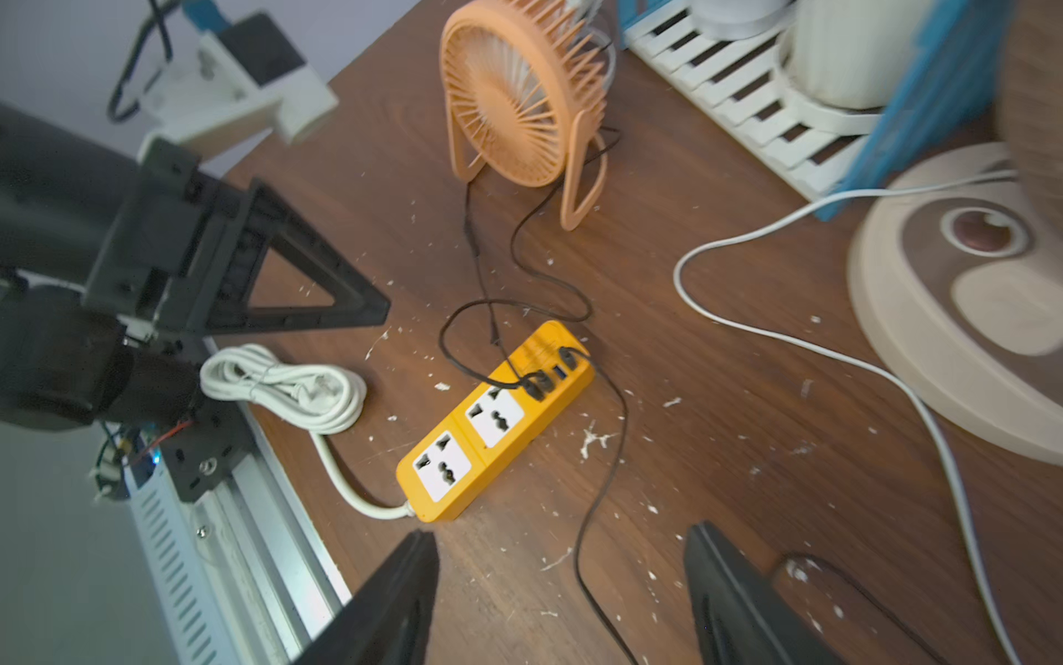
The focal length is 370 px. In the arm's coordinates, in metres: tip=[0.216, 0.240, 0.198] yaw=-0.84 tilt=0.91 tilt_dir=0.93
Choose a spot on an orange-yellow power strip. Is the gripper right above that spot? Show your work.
Orange-yellow power strip: pixel (467, 451)
Going straight down, the gripper lands at: (608, 527)
Offset right in the picture: about -0.093 m
Offset up in the picture: about 0.043 m
Picture right, in the arm's axes = (cos(yaw), sin(yaw)) = (cos(-0.84), sin(-0.84)) = (0.667, -0.745)
Picture up, in the arm's axes = (-sin(yaw), cos(yaw)) = (0.745, 0.667)
Move = offset right * picture right + offset up * picture up = -0.093 * (0.667, -0.745) + 0.043 * (0.745, 0.667) = (-0.030, 0.098) m
Goal = tip + move = (0.216, 0.240) + (-0.030, 0.098) = (0.186, 0.338) m
Length of the move = sqrt((-0.030)^2 + 0.098^2) = 0.102 m
Lined up (within 0.02 m)? 0.102 >= 0.02, so no
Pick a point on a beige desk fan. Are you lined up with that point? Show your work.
Beige desk fan: pixel (522, 65)
Going straight down, the gripper lands at: (608, 527)
Offset right in the picture: about -0.032 m
Offset up in the picture: about 0.272 m
Picture right, in the arm's axes = (cos(yaw), sin(yaw)) = (cos(-0.84), sin(-0.84)) = (0.667, -0.745)
Picture up, in the arm's axes = (-sin(yaw), cos(yaw)) = (0.745, 0.667)
Move = offset right * picture right + offset up * picture up = -0.032 * (0.667, -0.745) + 0.272 * (0.745, 0.667) = (0.181, 0.205) m
Goal = tip + move = (0.216, 0.240) + (0.181, 0.205) = (0.397, 0.445) m
Length of the move = sqrt(0.181^2 + 0.205^2) = 0.273 m
Lined up (within 0.02 m)? 0.273 >= 0.02, so no
